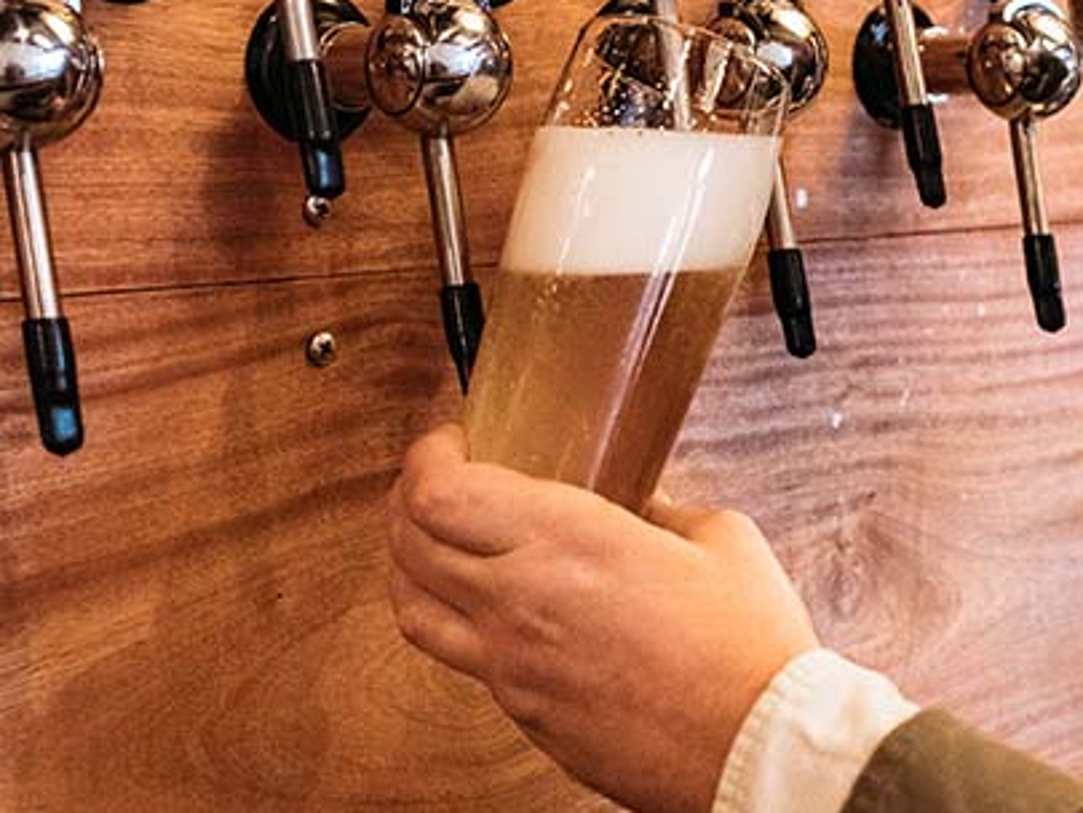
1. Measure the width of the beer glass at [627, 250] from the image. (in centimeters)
6.9 centimeters.
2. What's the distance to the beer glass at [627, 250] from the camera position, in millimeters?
1204 millimeters.
